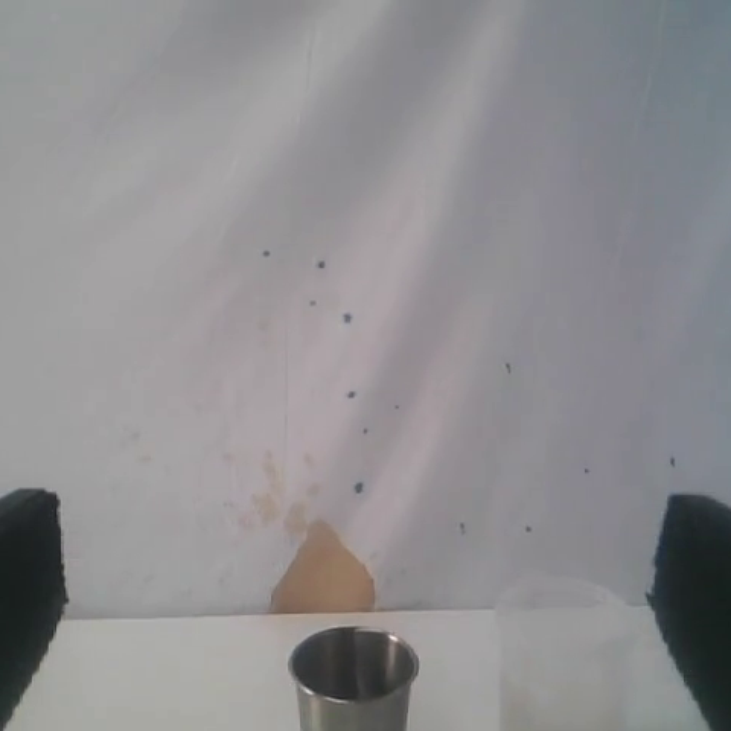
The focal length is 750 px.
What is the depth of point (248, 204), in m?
0.762
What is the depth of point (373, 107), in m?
0.754
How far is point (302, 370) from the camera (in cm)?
79.0
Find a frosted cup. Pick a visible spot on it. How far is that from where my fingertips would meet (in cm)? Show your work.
Where the fingertips would meet: at (358, 532), depth ~ 12.0 cm
Frosted cup: at (565, 632), depth ~ 55.1 cm
Forward = object depth - fingertip depth = 55.1 - 12.0 = 43.1 cm
Right of the fingertips ~ 15.7 cm
Down from the fingertips ~ 18.7 cm
Total distance = sqrt(forward**2 + right**2 + down**2) = sqrt(43.1**2 + 15.7**2 + 18.7**2) = 49.5 cm
